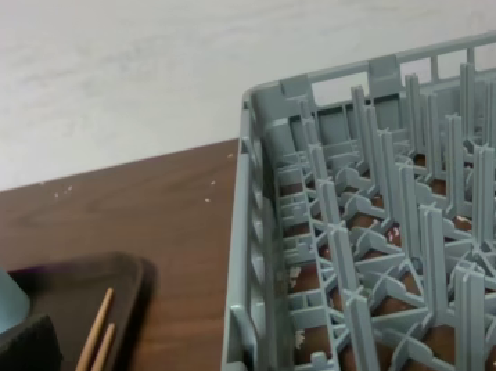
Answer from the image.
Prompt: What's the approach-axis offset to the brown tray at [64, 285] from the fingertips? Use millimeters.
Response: 260 mm.

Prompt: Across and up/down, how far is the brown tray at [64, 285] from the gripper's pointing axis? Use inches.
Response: Left: 8.1 in; down: 7.0 in.

